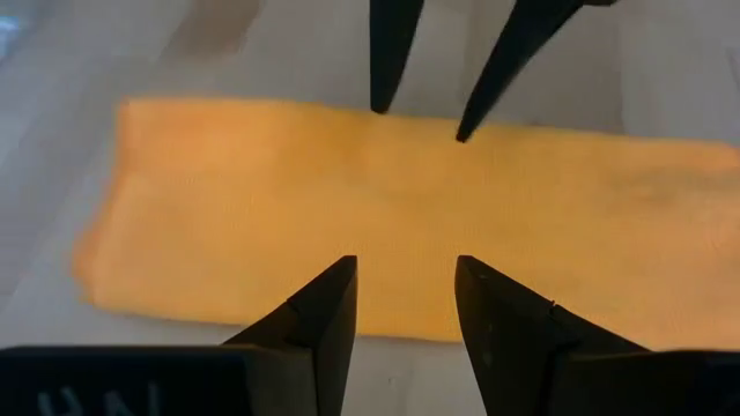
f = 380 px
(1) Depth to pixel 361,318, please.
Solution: That's 15.9 cm.
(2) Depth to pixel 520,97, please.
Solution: That's 22.1 cm.
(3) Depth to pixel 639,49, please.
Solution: That's 23.9 cm.
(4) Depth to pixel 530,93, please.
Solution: That's 22.2 cm.
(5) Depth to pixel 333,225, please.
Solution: That's 17.1 cm.
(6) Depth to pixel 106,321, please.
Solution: That's 16.4 cm.
